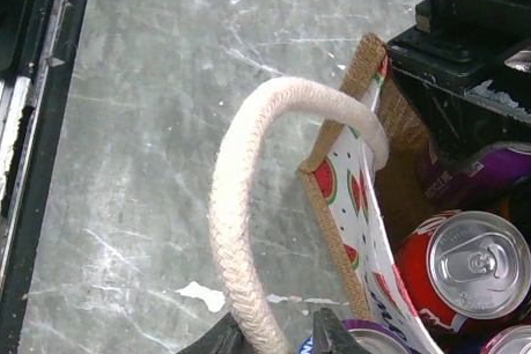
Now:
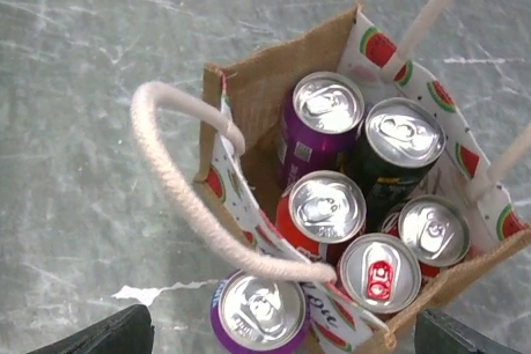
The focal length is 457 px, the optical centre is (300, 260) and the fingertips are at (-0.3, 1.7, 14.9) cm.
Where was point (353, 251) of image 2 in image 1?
[505, 343]
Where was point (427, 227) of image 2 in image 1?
out of view
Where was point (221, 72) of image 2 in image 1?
[384, 51]
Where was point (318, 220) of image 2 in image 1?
[462, 280]
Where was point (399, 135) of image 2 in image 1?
out of view
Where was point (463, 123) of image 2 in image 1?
out of view
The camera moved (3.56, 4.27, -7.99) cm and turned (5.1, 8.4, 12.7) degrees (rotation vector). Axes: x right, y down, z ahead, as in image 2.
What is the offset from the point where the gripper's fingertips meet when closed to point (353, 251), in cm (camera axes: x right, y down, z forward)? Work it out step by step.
Same point in image 1: (505, 343)
Lens distortion: small
Corrected for the turn = (505, 343) rotated by (-5.1, -8.4, -12.7) degrees = (449, 341)
Disparity in x = 449 - 353 = 96 px
Pixels from centre = 449 - 300 = 149 px
Depth = (focal length · move right - pixels from centre · move ahead) / disparity = (457 · 3.56 - 149 · (-7.99)) / 96 = (1626.92 - (-1190.51)) / 96 = 2817.43 / 96 = 29.3 cm
Right of the camera = (x - centre x) · depth / focal length = (353 - 300) · 29.3 / 457 = 3.4 cm
Down from the camera = (y - centre y) · depth / focal length = (251 - 260) · 29.3 / 457 = -0.6 cm
From the fingertips = (right, down, depth) - fingertips = (3.4, -0.6, 29.3) - (-0.3, 1.7, 14.9) = (3.7, -2.3, 14.4) cm
Between the fingers? no
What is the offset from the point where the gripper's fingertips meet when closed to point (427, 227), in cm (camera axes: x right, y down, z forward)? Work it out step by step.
Same point in image 1: out of view, so can't triangulate
Depth by eye ≈ 31.6 cm
Right of the camera = (x - centre x) · depth / focal length = (427 - 300) · 31.6 / 457 = 8.8 cm
Down from the camera = (y - centre y) · depth / focal length = (227 - 260) · 31.6 / 457 = -2.3 cm
From the fingertips = (right, down, depth) - fingertips = (8.8, -2.3, 31.6) - (-0.3, 1.7, 14.9) = (9.1, -4.0, 16.7) cm
Between the fingers? no
